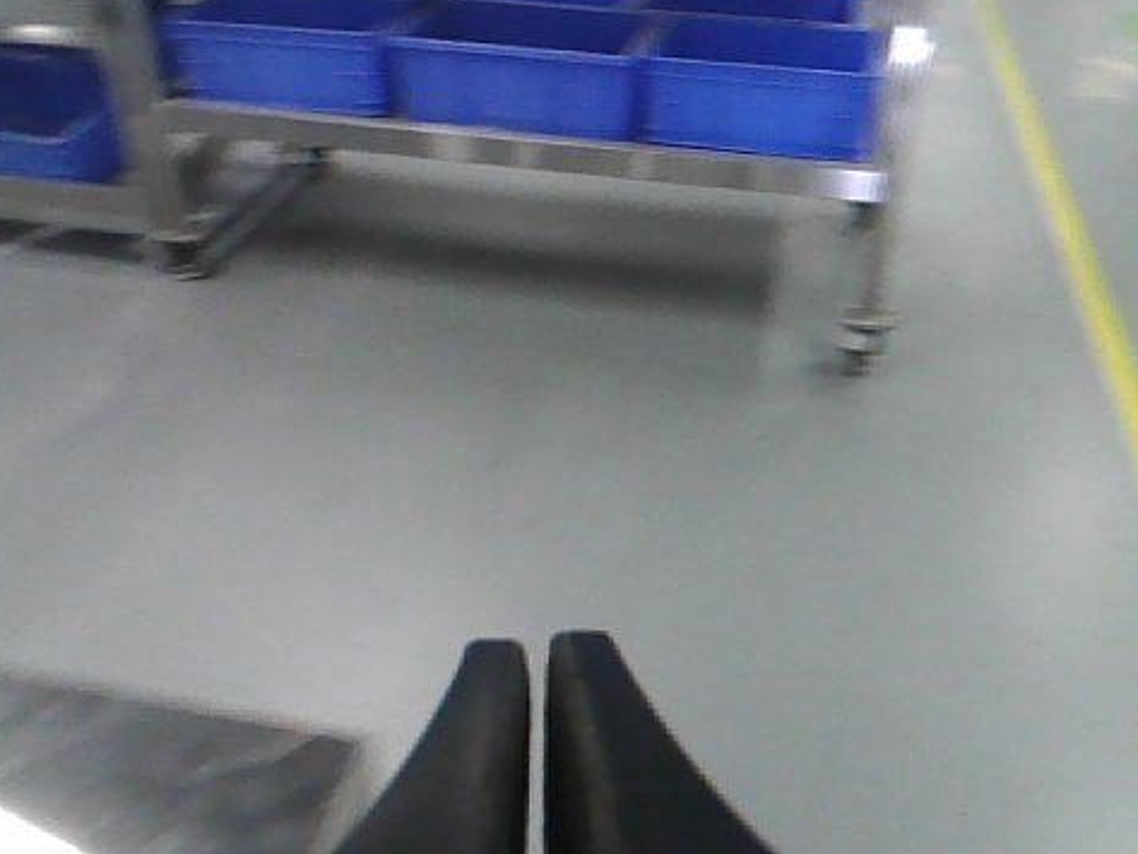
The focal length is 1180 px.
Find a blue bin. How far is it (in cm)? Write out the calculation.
Location: (737, 85)
Edges: (649, 79), (882, 95)
Size in pixels = sqrt((882 - 649)**2 + (95 - 79)**2) = 234 px
Physical size ~ 40.2 cm
Depth = focal length * physical size / size in pixels = 1180 * 40.2 / 234 = 202.7 cm
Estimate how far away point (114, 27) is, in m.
2.271
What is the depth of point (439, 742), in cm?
9.2
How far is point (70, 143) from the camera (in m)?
2.450
